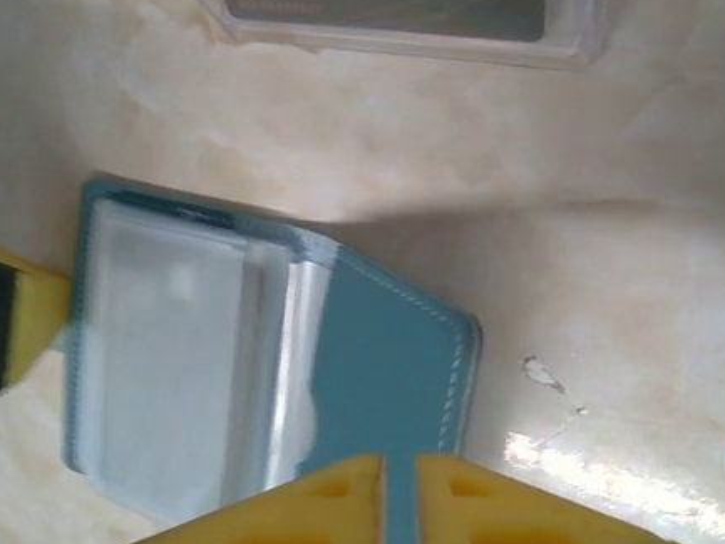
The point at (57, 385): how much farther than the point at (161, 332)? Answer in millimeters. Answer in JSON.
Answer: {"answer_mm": 38}
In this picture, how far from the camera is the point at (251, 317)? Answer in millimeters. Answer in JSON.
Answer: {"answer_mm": 192}
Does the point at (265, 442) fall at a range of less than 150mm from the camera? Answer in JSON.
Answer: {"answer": false}
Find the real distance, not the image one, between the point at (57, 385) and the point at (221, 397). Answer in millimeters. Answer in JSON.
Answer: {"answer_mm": 80}
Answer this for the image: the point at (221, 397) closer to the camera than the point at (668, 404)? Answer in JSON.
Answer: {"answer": false}
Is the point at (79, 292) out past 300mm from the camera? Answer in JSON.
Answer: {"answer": false}
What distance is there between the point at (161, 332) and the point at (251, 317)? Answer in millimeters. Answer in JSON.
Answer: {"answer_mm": 32}
